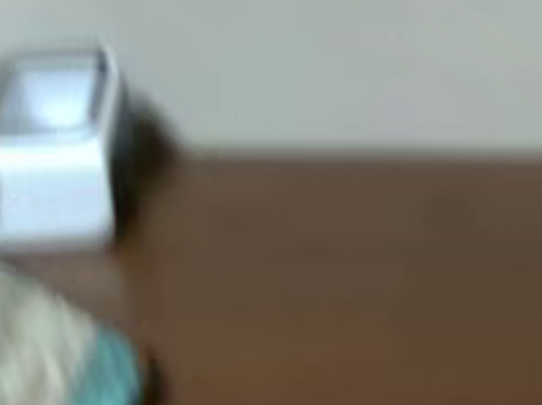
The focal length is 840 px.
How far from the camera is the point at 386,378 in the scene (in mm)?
383

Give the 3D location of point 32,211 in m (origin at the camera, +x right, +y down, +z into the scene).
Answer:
(-0.137, 0.006, 0.509)

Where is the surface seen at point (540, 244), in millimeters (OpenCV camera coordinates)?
(161, 25, 480)

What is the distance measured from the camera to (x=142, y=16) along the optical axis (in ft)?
1.973

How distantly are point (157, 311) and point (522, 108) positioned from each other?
0.972ft

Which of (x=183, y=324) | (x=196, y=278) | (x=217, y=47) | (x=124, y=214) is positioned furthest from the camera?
(x=217, y=47)

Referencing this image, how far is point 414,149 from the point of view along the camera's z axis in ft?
1.989

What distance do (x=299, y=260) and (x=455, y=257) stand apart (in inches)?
3.59

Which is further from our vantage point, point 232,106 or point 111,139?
point 232,106

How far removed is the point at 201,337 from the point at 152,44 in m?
0.261

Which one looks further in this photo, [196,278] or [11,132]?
[11,132]

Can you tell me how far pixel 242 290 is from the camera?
461 millimetres

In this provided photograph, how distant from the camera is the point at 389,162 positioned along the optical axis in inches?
23.46

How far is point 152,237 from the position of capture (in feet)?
1.717

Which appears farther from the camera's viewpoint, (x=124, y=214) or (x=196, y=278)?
(x=124, y=214)

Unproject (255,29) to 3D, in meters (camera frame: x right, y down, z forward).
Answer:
(-0.008, -0.119, 0.590)

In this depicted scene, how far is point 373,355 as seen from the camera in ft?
1.314

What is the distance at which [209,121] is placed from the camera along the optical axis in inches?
24.74

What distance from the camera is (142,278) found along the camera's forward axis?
483 millimetres

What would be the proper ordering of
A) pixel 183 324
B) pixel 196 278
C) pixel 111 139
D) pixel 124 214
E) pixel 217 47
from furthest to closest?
pixel 217 47 > pixel 124 214 > pixel 111 139 > pixel 196 278 > pixel 183 324

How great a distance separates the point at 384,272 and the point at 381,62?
0.181m

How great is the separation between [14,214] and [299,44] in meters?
0.220

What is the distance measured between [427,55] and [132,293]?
0.857ft
